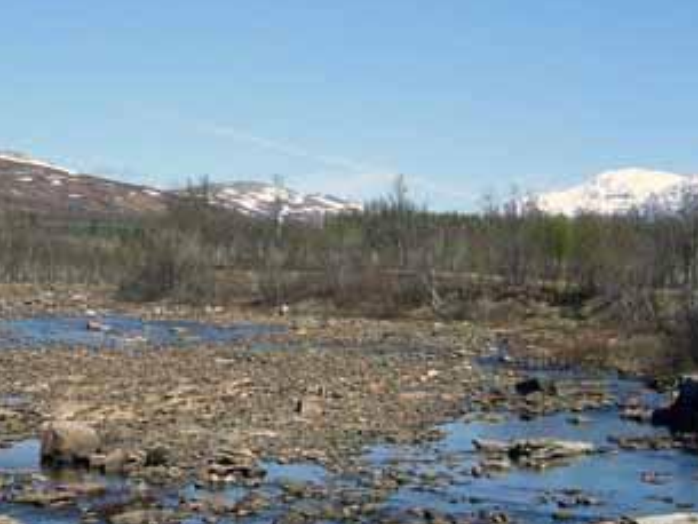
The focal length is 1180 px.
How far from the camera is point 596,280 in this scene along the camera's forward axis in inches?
2856

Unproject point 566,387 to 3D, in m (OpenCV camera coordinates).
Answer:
(6.29, 3.70, 35.77)

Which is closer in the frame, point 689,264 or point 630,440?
point 630,440

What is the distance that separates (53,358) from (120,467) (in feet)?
69.1

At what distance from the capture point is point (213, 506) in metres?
16.4

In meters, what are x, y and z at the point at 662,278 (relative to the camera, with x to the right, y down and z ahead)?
(18.50, 0.96, 73.58)

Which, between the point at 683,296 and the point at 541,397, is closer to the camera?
the point at 541,397

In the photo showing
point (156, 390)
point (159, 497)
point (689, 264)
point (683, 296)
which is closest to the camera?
point (159, 497)

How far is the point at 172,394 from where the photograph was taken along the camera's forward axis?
28876 mm

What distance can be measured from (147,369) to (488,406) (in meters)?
11.2

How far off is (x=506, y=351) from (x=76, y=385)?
23267 millimetres

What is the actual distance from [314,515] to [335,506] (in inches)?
30.0

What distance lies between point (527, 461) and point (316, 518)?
7.02 m

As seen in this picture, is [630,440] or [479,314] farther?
[479,314]

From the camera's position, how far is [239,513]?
632 inches

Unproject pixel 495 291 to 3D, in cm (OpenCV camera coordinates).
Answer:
(903, 187, 7579)

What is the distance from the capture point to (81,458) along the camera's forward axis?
19371 mm

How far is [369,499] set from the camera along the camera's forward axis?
57.6ft

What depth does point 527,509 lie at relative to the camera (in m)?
17.8

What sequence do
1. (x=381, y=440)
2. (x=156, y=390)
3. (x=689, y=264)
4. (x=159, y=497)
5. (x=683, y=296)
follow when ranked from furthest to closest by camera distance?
1. (x=689, y=264)
2. (x=683, y=296)
3. (x=156, y=390)
4. (x=381, y=440)
5. (x=159, y=497)

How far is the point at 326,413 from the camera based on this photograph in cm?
2662

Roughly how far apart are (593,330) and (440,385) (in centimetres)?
2551

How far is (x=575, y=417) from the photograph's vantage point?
2901cm
